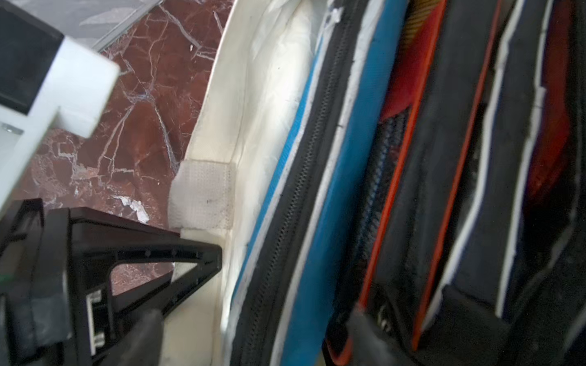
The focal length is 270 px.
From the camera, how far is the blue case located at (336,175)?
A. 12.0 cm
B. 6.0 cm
A
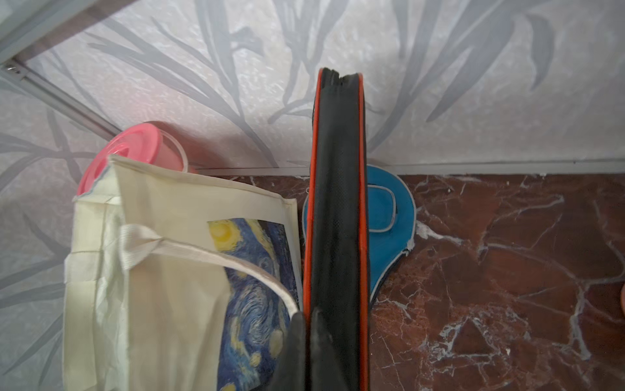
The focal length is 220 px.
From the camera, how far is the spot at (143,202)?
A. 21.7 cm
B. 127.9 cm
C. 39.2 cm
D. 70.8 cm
A
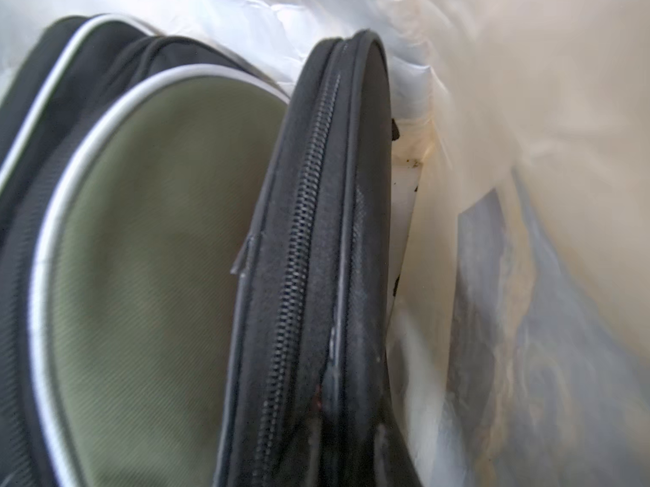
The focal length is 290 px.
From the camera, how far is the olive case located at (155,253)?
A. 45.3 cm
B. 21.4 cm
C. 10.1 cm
C
